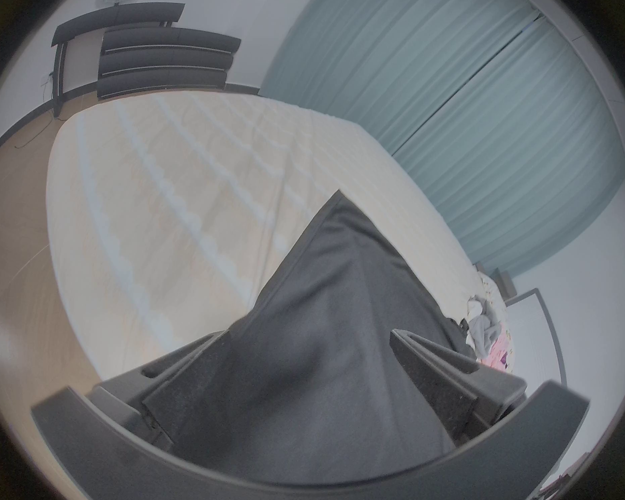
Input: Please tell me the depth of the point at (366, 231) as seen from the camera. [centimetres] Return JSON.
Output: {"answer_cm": 31.2}
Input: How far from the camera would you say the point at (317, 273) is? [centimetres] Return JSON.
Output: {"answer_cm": 20.9}
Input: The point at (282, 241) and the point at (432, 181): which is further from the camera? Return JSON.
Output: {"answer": "point at (432, 181)"}
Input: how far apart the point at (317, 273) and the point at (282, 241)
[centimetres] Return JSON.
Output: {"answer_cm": 5.7}
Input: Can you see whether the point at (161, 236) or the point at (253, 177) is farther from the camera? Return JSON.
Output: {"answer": "point at (253, 177)"}
